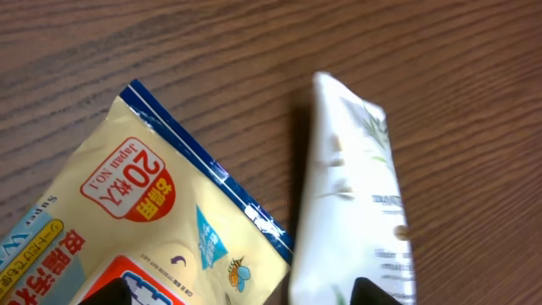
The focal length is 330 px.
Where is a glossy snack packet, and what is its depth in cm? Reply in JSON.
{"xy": [352, 244], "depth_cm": 17.6}
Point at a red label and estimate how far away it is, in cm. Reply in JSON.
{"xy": [127, 186], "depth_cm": 14.1}
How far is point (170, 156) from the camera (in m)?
0.159
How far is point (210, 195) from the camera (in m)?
0.167
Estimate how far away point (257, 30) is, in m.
0.199
